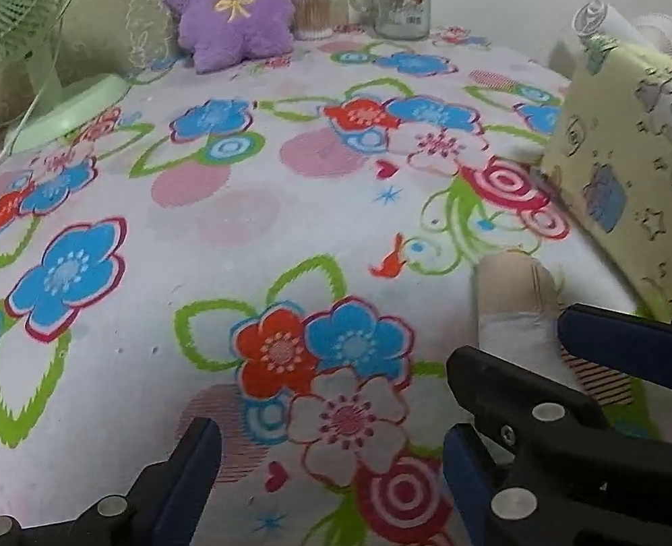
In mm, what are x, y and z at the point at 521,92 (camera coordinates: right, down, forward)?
(178, -179, 347)

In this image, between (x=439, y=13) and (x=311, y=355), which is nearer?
(x=311, y=355)

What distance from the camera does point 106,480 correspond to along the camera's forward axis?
12.1 cm

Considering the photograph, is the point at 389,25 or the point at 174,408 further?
the point at 389,25

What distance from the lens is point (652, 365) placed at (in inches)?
3.88

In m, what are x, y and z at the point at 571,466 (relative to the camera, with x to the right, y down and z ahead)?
(0.043, 0.033, 0.060)

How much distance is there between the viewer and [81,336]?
0.169 meters

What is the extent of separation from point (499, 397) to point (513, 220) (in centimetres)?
13.9

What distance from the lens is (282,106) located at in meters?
0.324

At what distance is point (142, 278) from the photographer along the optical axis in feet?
0.630

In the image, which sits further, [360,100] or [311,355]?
[360,100]

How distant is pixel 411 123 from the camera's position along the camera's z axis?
289 millimetres

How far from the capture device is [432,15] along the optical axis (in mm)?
598

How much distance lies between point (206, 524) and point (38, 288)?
0.172 m

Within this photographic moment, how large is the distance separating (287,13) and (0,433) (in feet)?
1.649

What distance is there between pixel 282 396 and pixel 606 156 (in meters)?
0.183

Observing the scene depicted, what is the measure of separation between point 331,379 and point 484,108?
27.2 centimetres

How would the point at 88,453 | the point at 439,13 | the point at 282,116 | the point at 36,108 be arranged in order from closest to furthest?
the point at 88,453 → the point at 282,116 → the point at 36,108 → the point at 439,13

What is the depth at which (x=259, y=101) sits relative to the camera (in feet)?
1.108

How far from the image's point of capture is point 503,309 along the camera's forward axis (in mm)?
160

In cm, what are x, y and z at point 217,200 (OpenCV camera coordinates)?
(-6.8, -4.3, 23.3)

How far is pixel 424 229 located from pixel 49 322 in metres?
0.198

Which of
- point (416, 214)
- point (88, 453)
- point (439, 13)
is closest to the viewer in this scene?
point (88, 453)
